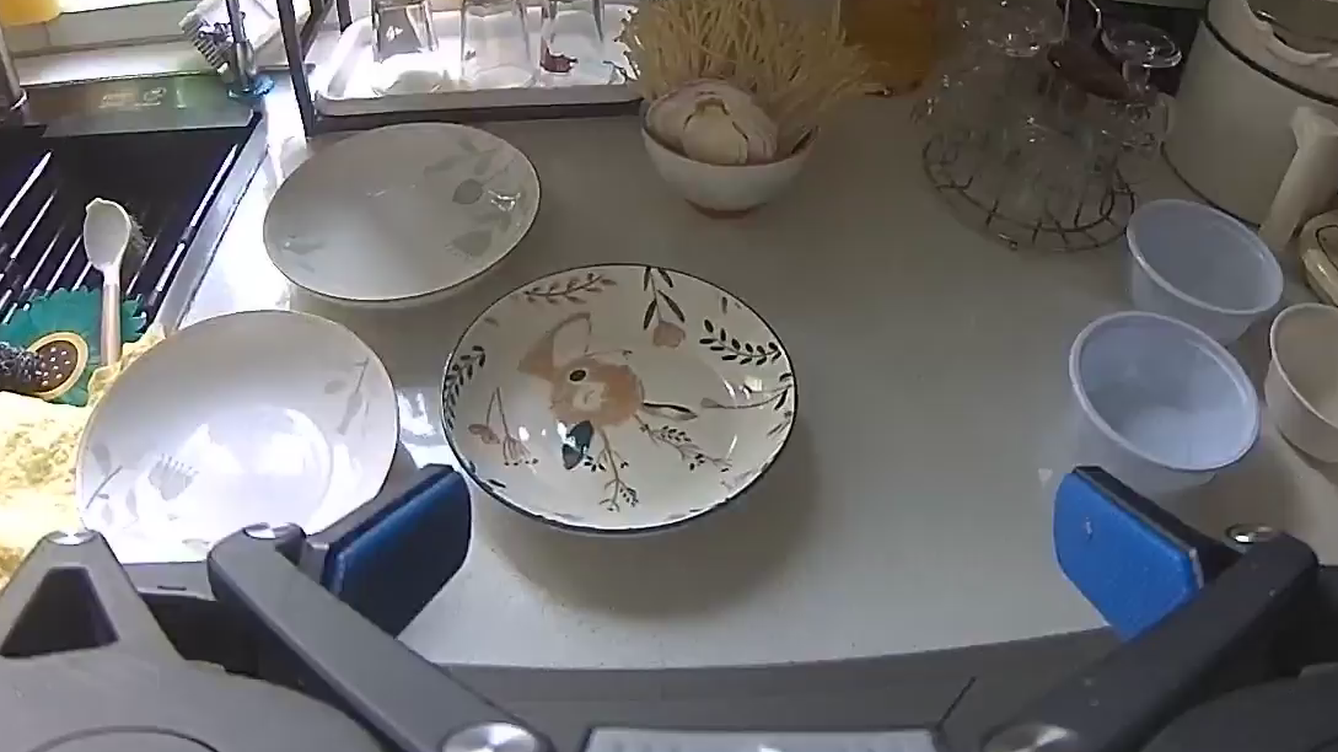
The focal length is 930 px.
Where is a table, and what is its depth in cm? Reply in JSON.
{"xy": [915, 349], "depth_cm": 54.6}
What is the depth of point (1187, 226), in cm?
60.8
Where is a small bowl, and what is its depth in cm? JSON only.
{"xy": [727, 165], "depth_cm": 55.7}
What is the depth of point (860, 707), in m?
0.408
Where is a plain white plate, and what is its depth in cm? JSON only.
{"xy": [240, 431], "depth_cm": 43.6}
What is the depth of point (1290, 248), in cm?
66.0
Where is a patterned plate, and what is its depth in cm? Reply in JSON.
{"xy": [621, 395], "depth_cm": 48.8}
